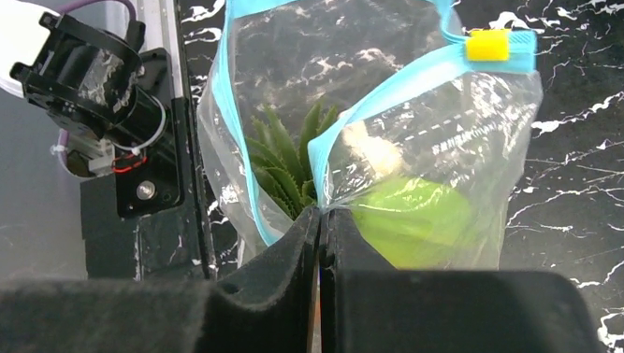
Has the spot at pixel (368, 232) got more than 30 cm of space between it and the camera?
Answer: No.
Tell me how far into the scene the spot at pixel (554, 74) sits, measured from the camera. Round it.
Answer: 39 cm.
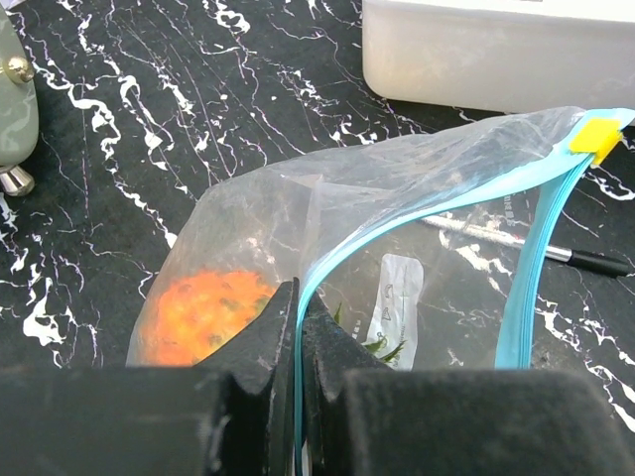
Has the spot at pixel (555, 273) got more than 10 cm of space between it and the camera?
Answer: Yes.
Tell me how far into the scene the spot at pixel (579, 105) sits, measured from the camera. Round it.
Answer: 36 cm.
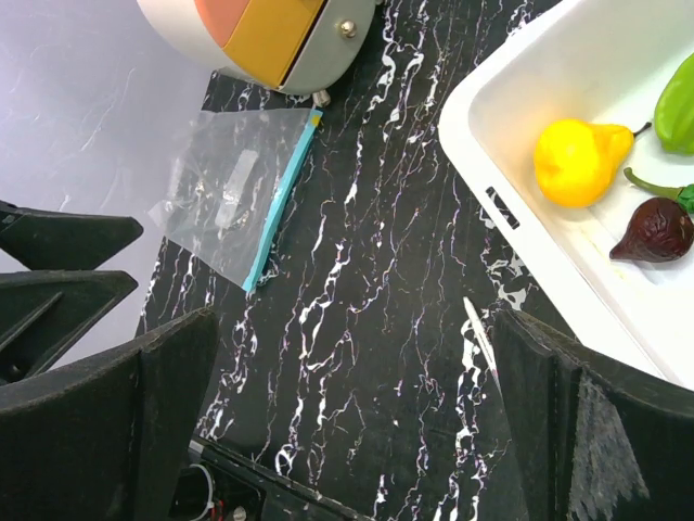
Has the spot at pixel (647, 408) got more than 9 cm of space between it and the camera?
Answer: No.
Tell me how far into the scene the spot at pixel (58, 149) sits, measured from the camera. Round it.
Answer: 71 cm.
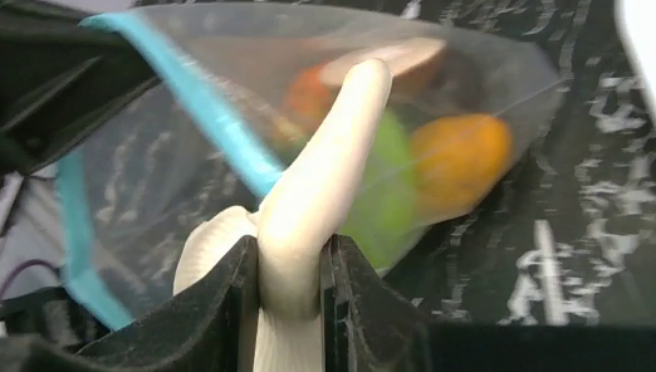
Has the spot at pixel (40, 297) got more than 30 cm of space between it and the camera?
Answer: Yes.
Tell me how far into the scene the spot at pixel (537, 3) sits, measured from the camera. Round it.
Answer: 41 cm.
